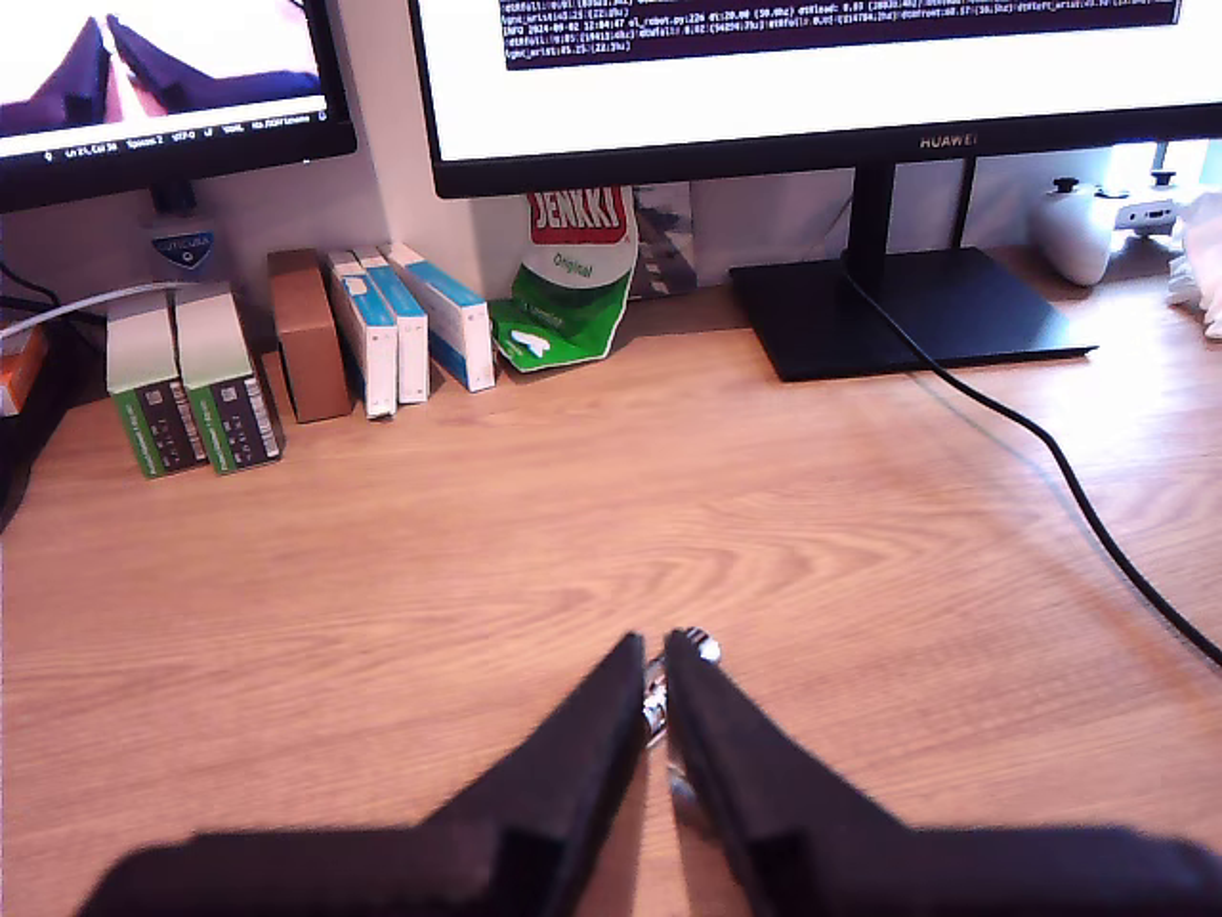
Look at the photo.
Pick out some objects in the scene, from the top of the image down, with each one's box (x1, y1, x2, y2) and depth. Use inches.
1. black computer monitor: [409, 0, 1222, 380], 17.6 in
2. black computer monitor: [0, 0, 357, 212], 16.7 in
3. white game controller: [1029, 170, 1188, 287], 23.5 in
4. green snack bag: [489, 187, 638, 373], 22.6 in
5. blue and white box: [382, 243, 495, 392], 19.3 in
6. green and white box: [353, 248, 430, 405], 19.1 in
7. brown box: [267, 250, 353, 424], 18.7 in
8. green and white box: [327, 252, 399, 418], 18.5 in
9. green and white box: [176, 285, 284, 474], 16.9 in
10. green and white box: [107, 292, 208, 478], 16.3 in
11. orange box: [0, 327, 48, 416], 19.2 in

